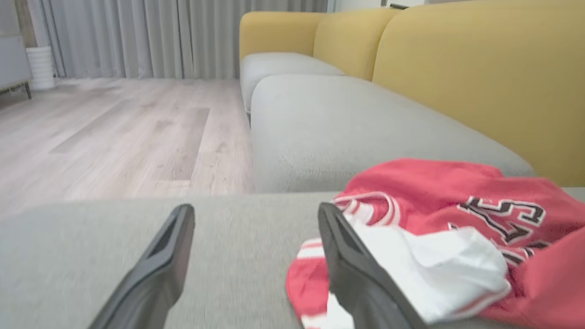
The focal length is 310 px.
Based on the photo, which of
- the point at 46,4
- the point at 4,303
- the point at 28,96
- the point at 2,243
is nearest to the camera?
the point at 4,303

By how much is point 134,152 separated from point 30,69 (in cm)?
163.2

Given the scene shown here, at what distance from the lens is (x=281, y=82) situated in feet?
4.28

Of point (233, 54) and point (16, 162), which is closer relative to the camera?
point (16, 162)

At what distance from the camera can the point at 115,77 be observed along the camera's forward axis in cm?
320.9

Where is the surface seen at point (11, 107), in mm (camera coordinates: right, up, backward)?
(-2000, 422, -2000)

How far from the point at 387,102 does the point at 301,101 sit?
0.879ft

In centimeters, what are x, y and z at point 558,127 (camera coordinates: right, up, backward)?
(56.6, 7.8, -72.0)

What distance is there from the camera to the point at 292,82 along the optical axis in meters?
1.29

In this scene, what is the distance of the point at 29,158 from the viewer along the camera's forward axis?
126.9cm

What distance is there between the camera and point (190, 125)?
1830 mm

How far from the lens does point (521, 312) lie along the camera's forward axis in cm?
21.7

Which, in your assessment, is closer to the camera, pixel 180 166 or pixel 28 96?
pixel 180 166

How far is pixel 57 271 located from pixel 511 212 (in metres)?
0.41

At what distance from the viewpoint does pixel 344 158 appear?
0.62m

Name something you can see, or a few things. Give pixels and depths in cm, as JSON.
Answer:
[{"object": "yellow backrest", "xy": [515, 73], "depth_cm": 83.6}]

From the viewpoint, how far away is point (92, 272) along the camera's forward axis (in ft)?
0.81

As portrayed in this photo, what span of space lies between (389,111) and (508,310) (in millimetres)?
732
